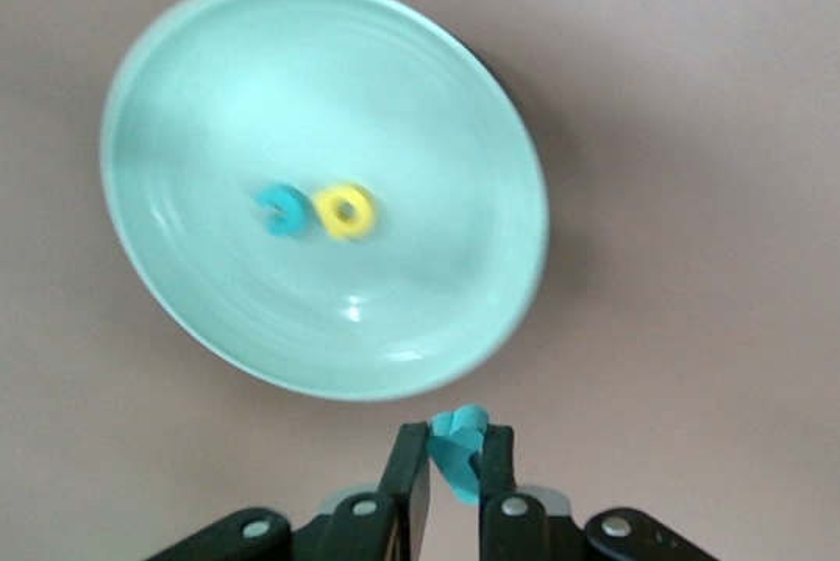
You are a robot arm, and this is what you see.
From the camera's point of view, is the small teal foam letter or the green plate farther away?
green plate
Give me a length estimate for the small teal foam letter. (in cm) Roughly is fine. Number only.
2
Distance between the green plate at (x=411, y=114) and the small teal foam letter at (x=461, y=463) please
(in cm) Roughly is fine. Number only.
16
